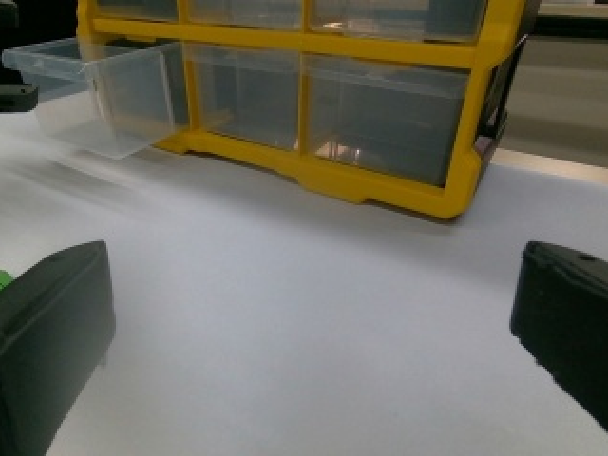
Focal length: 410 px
Between the spot at pixel [534, 175] and the spot at pixel [183, 352], the object deeper in the scene is the spot at pixel [534, 175].
The depth of the spot at pixel [536, 295] is 9.1 cm.
Measured in 3D, the distance from the spot at pixel [35, 54] to the spot at pixel [466, 310] is 36.2 cm.
The vector from the spot at pixel [132, 365] to the spot at pixel [536, 295] has a length of 17.3 cm.
In terms of distance to the camera, between the spot at pixel [466, 310] and the spot at pixel [132, 365] the larger belongs to the spot at pixel [466, 310].
The camera is separated from the spot at pixel [551, 162] by 40.5 cm.
The depth of the spot at pixel [35, 54] is 31.1 cm.
